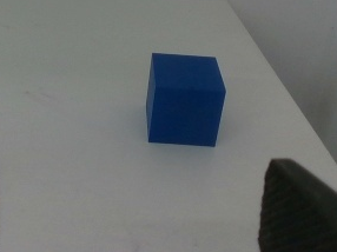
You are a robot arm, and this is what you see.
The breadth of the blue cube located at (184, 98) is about 5.3 cm.
